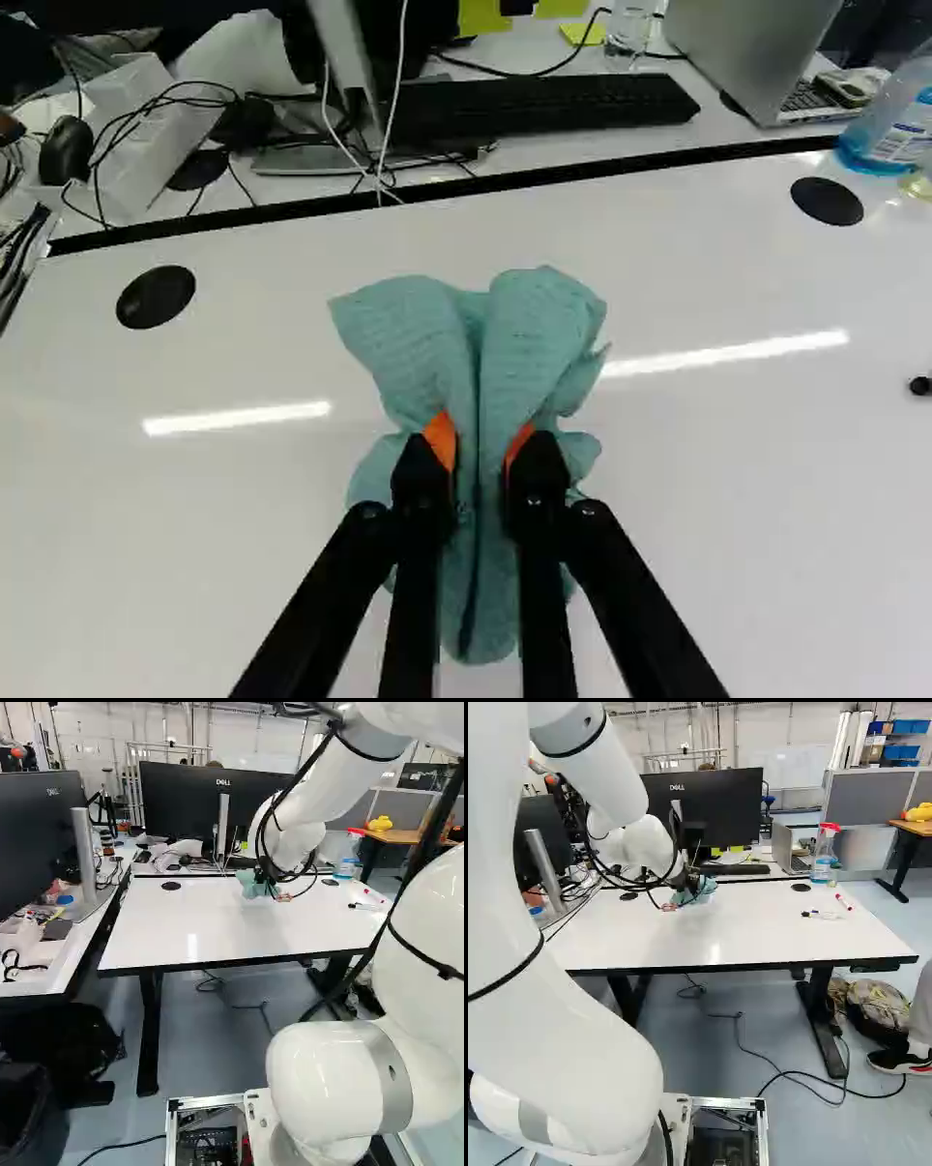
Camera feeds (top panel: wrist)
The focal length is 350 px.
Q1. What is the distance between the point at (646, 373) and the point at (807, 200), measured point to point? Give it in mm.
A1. 348 mm

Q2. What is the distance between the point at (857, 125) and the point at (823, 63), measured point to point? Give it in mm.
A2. 221 mm

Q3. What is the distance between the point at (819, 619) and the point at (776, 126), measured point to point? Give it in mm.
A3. 609 mm

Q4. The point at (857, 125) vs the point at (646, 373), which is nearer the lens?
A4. The point at (646, 373)

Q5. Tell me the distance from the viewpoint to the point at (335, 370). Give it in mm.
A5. 344 mm

